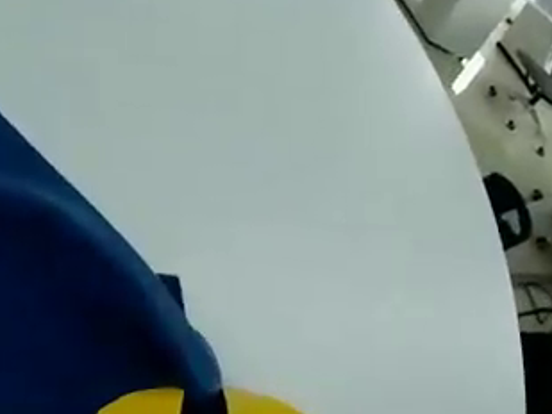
Measured from the camera, the spot at pixel (420, 240) is 178 mm away.
Measured from the camera, the spot at pixel (152, 275) is 115 mm away.
Measured from the camera, the spot at pixel (379, 8) is 345 mm away.
Measured from the camera, the spot at pixel (63, 140) is 144 mm away.
Measured from the camera, the spot at pixel (308, 354) is 131 mm away.
